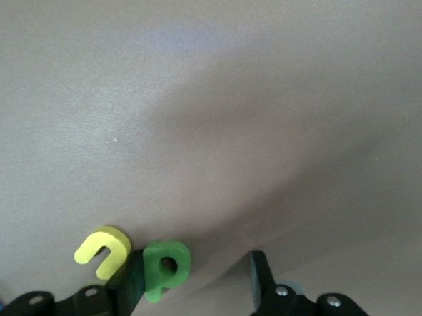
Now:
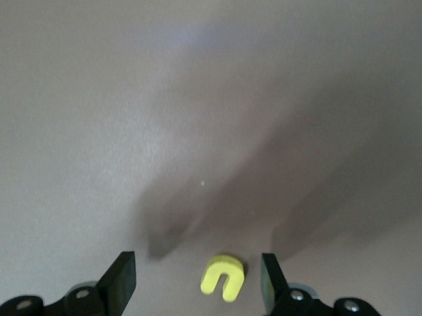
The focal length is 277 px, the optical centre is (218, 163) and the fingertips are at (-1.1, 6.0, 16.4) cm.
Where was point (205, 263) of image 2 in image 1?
[89, 230]
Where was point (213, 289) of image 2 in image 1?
[88, 260]
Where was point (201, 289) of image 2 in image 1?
[74, 257]
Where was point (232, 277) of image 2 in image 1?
[113, 252]
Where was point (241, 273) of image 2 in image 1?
[123, 251]
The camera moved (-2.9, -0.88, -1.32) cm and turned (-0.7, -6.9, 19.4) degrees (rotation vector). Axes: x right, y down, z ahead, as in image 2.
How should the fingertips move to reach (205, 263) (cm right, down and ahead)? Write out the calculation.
Same point in image 1: (89, 230)
Lens distortion: small
Corrected for the turn = (89, 230) rotated by (0.7, 6.9, -19.4) degrees = (155, 256)
Parallax in x = 155 - 205 = -50 px
Pixels from centre = 155 - 218 = -63 px
Depth = (focal length * move right - pixels from centre * move ahead) / parallax = (277 * (-2.9) - (-63) * (-1.32)) / (-50) = (-803.3 - 83.16) / (-50) = -886.46 / (-50) = 17.7 cm
Right of the camera = (x - centre x) * depth / focal length = (205 - 218) * 17.7 / 277 = -0.8 cm
Down from the camera = (y - centre y) * depth / focal length = (263 - 163) * 17.7 / 277 = 6.4 cm
Offset = (right, down, depth) - fingertips = (-0.8, 6.4, 17.7) - (-1.1, 6.0, 16.4) = (0.3, 0.4, 1.3) cm
Between the fingers? maybe
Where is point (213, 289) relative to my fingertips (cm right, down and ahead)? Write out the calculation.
Same point in image 1: (88, 260)
Lens distortion: small
Corrected for the turn = (88, 260) rotated by (0.7, 6.9, -19.4) degrees = (163, 283)
Parallax in x = 163 - 213 = -50 px
Pixels from centre = 163 - 218 = -55 px
Depth = (focal length * move right - pixels from centre * move ahead) / parallax = (277 * (-2.9) - (-55) * (-1.32)) / (-50) = (-803.3 - 72.6) / (-50) = -875.9 / (-50) = 17.5 cm
Right of the camera = (x - centre x) * depth / focal length = (213 - 218) * 17.5 / 277 = -0.3 cm
Down from the camera = (y - centre y) * depth / focal length = (289 - 163) * 17.5 / 277 = 8.0 cm
Offset = (right, down, depth) - fingertips = (-0.3, 8.0, 17.5) - (-1.1, 6.0, 16.4) = (0.8, 2.0, 1.1) cm
Between the fingers? no
